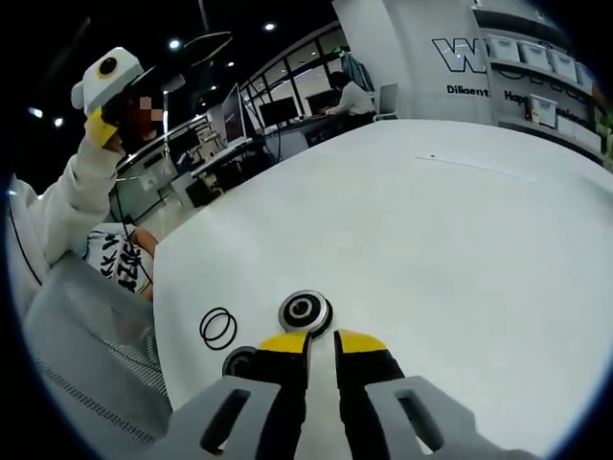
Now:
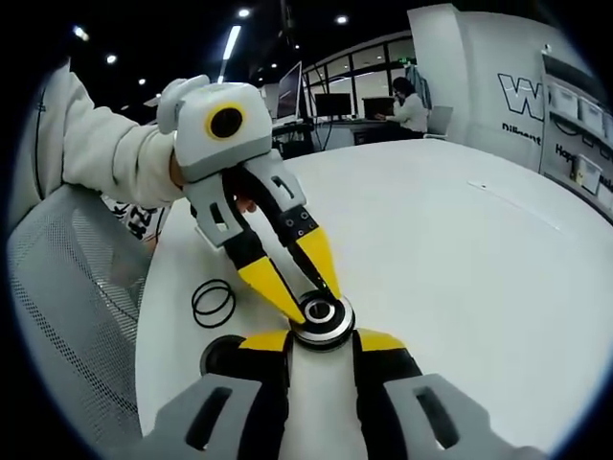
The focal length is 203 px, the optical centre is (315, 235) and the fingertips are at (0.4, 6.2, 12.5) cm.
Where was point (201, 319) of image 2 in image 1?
[212, 344]
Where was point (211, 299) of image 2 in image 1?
[216, 326]
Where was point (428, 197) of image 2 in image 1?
[382, 183]
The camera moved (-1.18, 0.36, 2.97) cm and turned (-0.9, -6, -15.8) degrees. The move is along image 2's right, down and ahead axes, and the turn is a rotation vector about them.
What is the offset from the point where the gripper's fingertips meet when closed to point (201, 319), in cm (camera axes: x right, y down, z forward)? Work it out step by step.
Same point in image 1: (212, 344)
Lens distortion: too large to triangulate
Depth by eye ≈ 14.4 cm
Right of the camera ≈ -9.7 cm
Down from the camera ≈ 7.2 cm
Offset = (right, down, depth) - fingertips = (-9.7, 7.2, 14.4) - (0.4, 6.2, 12.5) = (-10.1, 1.0, 1.9) cm
Is that point where the fingertips would close? no
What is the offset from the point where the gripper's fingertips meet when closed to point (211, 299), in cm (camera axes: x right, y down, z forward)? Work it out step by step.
Same point in image 1: (216, 326)
Lens distortion: too large to triangulate
Depth by eye ≈ 16.3 cm
Right of the camera ≈ -9.6 cm
Down from the camera ≈ 5.8 cm
Offset = (right, down, depth) - fingertips = (-9.6, 5.8, 16.3) - (0.4, 6.2, 12.5) = (-10.0, -0.4, 3.8) cm
Is that point where the fingertips would close? no
